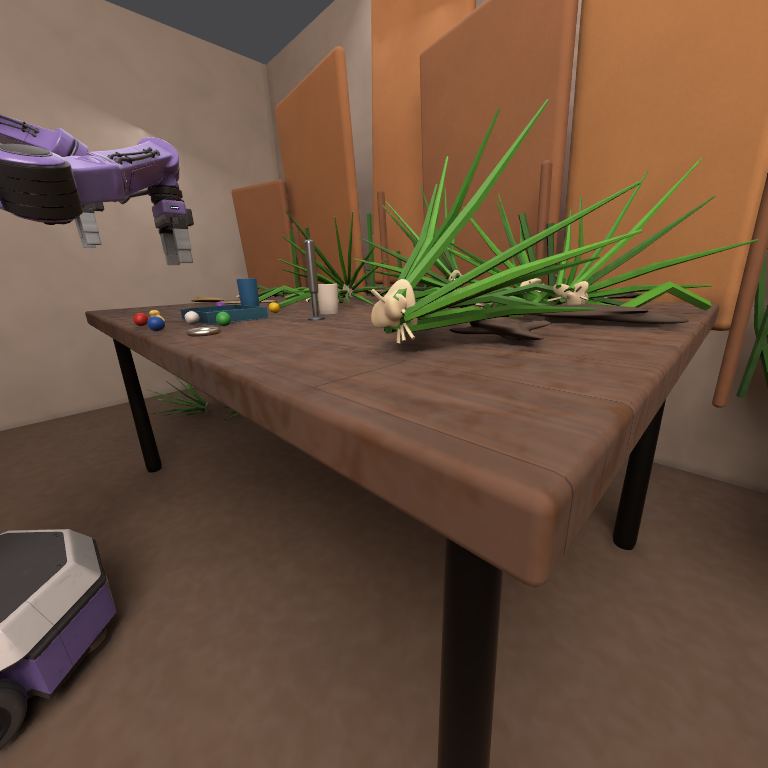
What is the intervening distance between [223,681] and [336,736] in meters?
0.303

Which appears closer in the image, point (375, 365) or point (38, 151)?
point (375, 365)

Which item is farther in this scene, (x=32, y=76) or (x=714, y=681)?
(x=32, y=76)

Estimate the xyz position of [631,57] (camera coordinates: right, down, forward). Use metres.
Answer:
(0.717, -0.946, 1.005)

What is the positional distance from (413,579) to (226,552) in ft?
2.155

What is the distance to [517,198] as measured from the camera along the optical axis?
1.355 meters

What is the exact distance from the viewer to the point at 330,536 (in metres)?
1.269

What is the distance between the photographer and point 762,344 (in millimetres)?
1138

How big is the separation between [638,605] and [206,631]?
3.918 feet

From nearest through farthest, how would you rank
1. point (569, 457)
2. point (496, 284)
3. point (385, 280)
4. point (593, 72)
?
1. point (569, 457)
2. point (496, 284)
3. point (593, 72)
4. point (385, 280)

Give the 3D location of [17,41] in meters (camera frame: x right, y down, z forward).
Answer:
(-2.189, -2.045, 2.070)

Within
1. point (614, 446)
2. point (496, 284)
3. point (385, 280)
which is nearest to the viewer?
point (614, 446)

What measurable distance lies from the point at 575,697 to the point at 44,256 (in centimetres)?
347.0

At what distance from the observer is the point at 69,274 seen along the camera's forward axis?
2418 millimetres

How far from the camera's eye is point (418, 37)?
5.595ft

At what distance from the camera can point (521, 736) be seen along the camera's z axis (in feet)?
2.315

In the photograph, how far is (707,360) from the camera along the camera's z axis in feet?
4.742

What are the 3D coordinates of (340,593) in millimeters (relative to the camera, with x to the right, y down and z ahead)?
(-130, 628, 1039)

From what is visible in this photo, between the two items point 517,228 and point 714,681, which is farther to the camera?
point 517,228

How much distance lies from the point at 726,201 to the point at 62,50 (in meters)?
3.602

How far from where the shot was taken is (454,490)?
0.669 feet

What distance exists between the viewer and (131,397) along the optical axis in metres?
1.623

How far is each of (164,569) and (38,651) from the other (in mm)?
419
